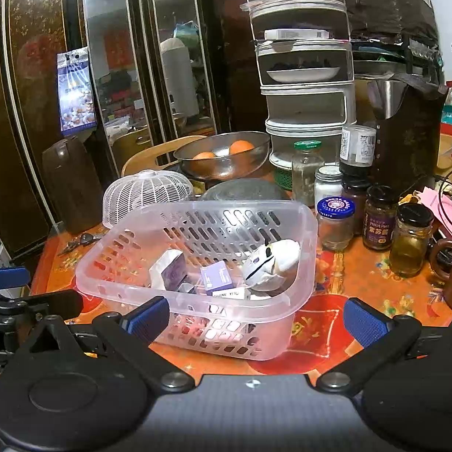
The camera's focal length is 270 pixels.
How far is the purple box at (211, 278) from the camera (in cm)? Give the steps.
Real size ~ 3.9 cm
Opposite edges: (202, 282), (228, 273)
Size in the image = sqrt((228 - 202)**2 + (282 - 273)**2) = 28 px
Depth = focal length * real size / size in the image = 270 * 3.9 / 28 = 37.6 cm
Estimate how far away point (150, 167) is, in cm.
93.6
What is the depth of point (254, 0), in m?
0.458
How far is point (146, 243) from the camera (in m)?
0.428
